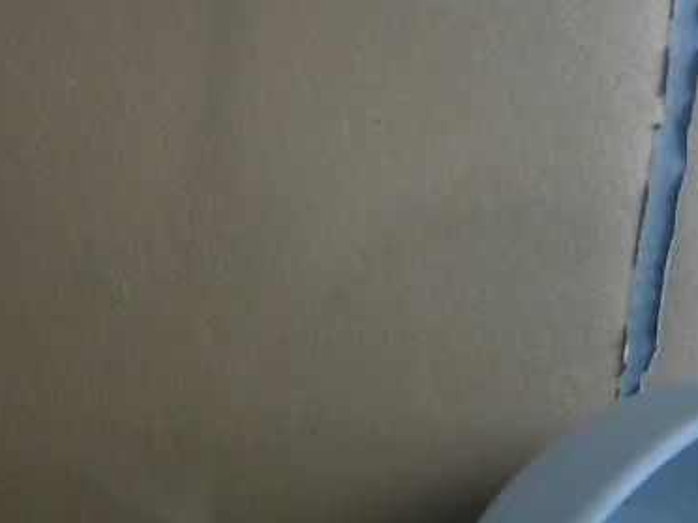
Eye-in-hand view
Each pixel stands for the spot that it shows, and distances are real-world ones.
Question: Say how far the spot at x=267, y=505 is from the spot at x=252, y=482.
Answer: 0.006 m

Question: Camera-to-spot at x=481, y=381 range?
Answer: 0.216 m

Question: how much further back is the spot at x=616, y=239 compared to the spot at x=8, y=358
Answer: 0.048 m

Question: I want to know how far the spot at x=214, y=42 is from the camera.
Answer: 0.189 m

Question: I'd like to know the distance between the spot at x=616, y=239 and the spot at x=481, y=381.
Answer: 0.052 m

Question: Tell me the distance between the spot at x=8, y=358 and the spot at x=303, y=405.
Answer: 0.064 m

